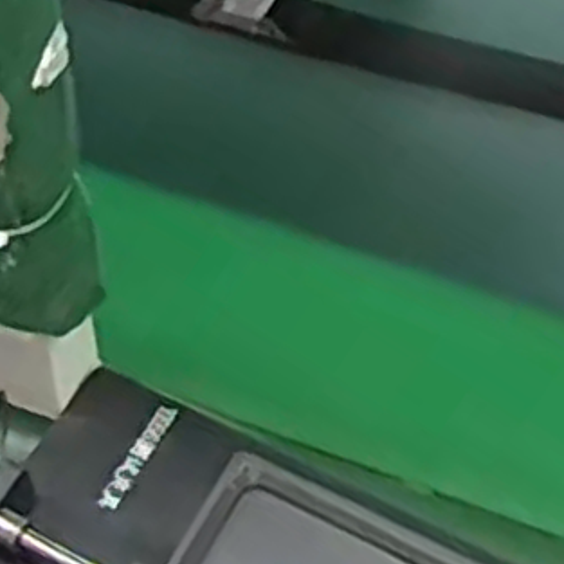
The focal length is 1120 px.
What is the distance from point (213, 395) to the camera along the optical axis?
626mm

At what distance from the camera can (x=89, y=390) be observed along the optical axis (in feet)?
1.810

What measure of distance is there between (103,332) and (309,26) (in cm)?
31.1

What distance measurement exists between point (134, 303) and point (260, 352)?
0.081 meters

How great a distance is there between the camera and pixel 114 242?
588 millimetres

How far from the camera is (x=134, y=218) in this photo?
59.4 centimetres

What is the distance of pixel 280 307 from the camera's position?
0.641 metres

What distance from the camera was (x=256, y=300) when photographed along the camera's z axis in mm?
634

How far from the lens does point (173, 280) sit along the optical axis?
611 mm

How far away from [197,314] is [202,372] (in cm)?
3.2

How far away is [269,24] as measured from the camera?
0.787m

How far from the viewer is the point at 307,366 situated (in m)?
0.645

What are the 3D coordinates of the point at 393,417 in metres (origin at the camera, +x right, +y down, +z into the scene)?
(0.064, 0.077, 0.657)

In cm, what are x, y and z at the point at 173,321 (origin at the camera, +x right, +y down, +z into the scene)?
(-5.9, 2.1, 61.3)

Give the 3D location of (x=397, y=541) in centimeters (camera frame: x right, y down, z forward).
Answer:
(5.0, 11.3, 50.1)

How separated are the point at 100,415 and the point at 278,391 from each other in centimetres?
12.6

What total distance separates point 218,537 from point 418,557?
8.7 centimetres
